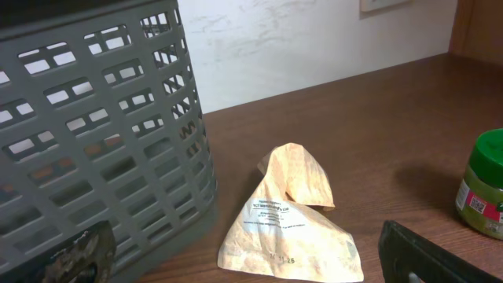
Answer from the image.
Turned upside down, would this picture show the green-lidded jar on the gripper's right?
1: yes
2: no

2: no

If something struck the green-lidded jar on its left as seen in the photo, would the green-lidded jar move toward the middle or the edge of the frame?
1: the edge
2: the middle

1: the edge

